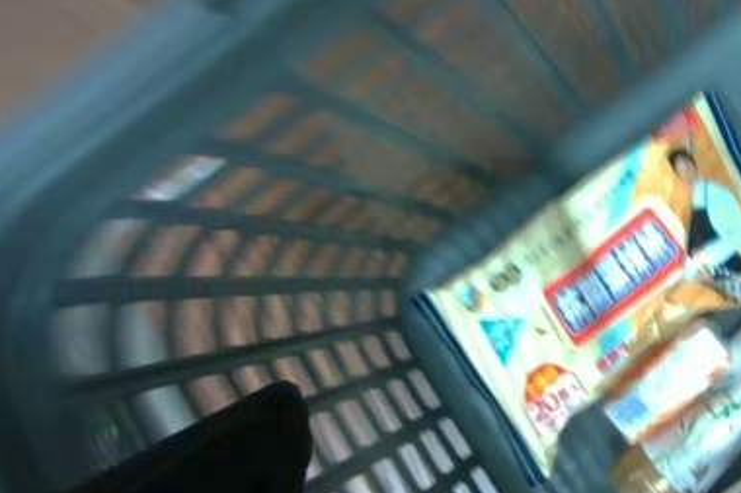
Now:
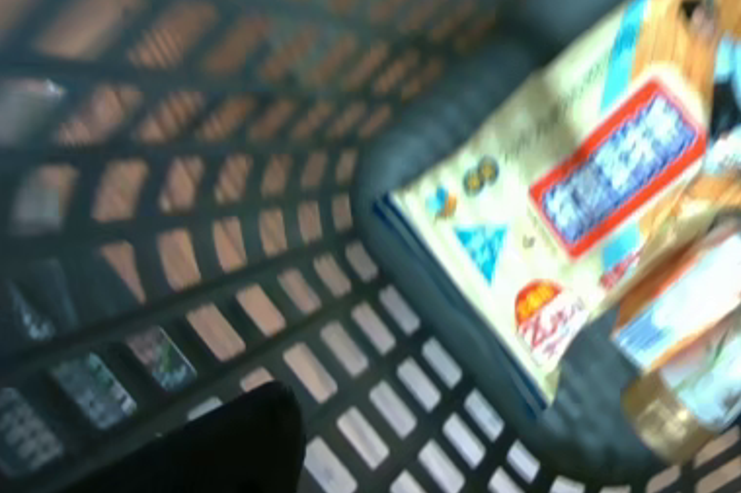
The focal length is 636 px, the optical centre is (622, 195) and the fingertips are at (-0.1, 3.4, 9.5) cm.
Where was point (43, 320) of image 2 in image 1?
[142, 352]
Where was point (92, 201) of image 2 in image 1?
[188, 262]
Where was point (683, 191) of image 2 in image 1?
[667, 294]
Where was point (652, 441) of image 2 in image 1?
out of view
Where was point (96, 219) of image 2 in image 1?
[187, 277]
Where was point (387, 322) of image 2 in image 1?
[408, 400]
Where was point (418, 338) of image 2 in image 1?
[432, 416]
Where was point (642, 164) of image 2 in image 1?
[636, 272]
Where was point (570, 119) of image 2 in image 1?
[580, 236]
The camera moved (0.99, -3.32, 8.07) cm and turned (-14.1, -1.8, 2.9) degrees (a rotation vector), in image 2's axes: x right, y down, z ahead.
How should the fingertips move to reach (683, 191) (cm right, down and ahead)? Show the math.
Match in image 1: (667, 294)
Lens distortion: small
With the camera's turn undone = (667, 294) rotated by (14.1, 1.8, -2.9) degrees = (688, 134)
Parallax in y = 134 - 191 = -57 px
Pixels from centre = 134 - 195 = -61 px
Depth = (focal length * move down - pixels from centre * move ahead) / parallax = (636 * (-3.32) - (-61) * 8.07) / (-57) = (-2111.52 - (-492.27)) / (-57) = -1619.25 / (-57) = 28.4 cm
Right of the camera = (x - centre x) * depth / focal length = (683 - 622) * 28.4 / 636 = 2.7 cm
Down from the camera = (y - centre y) * depth / focal length = (191 - 195) * 28.4 / 636 = -0.2 cm
From the fingertips = (right, down, depth) - fingertips = (2.7, -0.2, 28.4) - (-0.1, 3.4, 9.5) = (2.8, -3.6, 18.9) cm
Is that point where the fingertips would close? no
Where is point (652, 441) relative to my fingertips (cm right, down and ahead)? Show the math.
Match in image 1: out of view, so can't triangulate
Estimated depth: about 29.0 cm
Right of the camera = (x - centre x) * depth / focal length = (652 - 622) * 29.0 / 636 = 1.4 cm
Down from the camera = (y - centre y) * depth / focal length = (441 - 195) * 29.0 / 636 = 11.2 cm
From the fingertips = (right, down, depth) - fingertips = (1.4, 11.2, 29.0) - (-0.1, 3.4, 9.5) = (1.5, 7.8, 19.5) cm
Is that point where the fingertips would close? no
